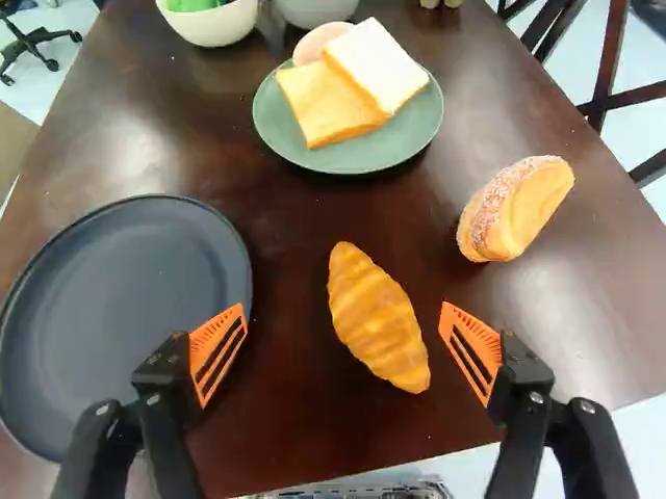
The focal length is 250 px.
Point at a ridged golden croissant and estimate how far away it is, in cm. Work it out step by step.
Location: (373, 316)
Edge pixels: (329, 272), (429, 372)
Apparent size = sqrt((429 - 329)**2 + (372 - 272)**2) = 141 px
Actual size ~ 11.6 cm
Distance from the camera = focal length * actual size / apparent size = 250 * 11.6 / 141 = 20.6 cm
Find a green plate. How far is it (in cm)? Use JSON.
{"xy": [376, 151], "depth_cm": 31.1}
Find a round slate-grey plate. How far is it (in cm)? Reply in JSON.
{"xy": [147, 267], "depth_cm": 25.6}
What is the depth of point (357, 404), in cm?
20.8
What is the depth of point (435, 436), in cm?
19.8
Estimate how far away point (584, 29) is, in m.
1.646
